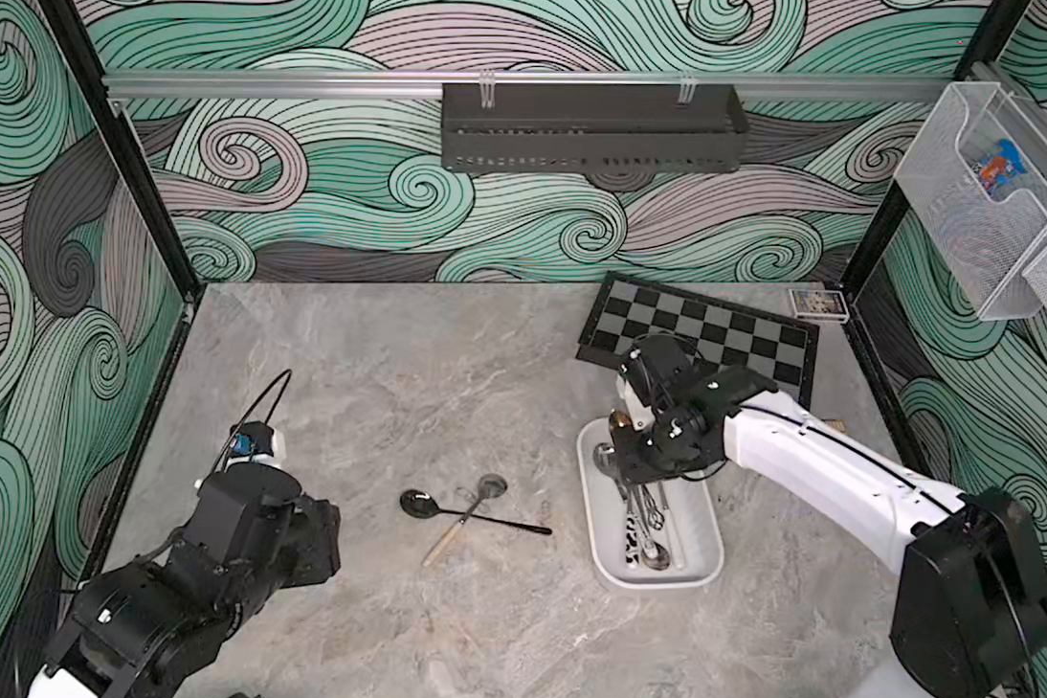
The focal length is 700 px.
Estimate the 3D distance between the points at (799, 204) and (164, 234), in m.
1.065
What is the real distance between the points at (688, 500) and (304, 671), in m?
0.542
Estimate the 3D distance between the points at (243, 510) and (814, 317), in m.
1.017
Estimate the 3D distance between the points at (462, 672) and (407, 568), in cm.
15.0
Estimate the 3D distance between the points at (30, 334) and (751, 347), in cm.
101.0
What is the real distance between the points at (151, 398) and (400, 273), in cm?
46.3
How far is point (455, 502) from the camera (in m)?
0.969
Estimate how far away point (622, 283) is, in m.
1.197
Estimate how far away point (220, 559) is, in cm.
47.8
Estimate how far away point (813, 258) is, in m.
1.245
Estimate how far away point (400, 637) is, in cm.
85.3
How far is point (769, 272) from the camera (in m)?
1.264
